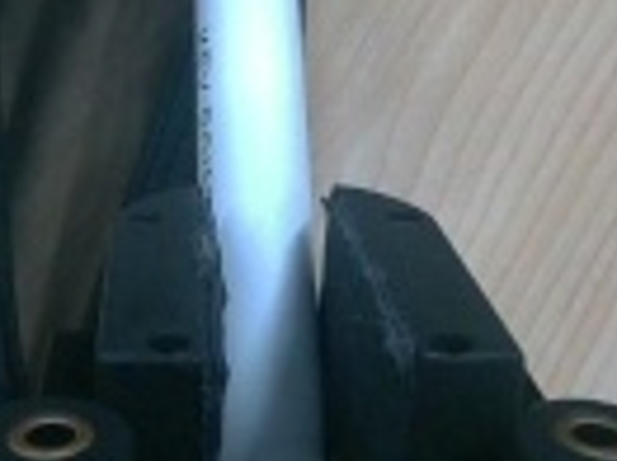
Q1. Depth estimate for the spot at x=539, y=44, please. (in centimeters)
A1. Roughly 30.5 cm.

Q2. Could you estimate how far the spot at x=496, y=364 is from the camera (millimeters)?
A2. I'd estimate 79 mm.

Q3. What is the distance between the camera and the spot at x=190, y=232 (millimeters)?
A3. Looks like 96 mm.

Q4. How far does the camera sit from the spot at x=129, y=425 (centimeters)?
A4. That's 7.4 cm.

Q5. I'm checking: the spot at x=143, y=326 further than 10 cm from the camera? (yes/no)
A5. no

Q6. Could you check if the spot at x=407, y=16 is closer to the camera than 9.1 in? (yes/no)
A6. no

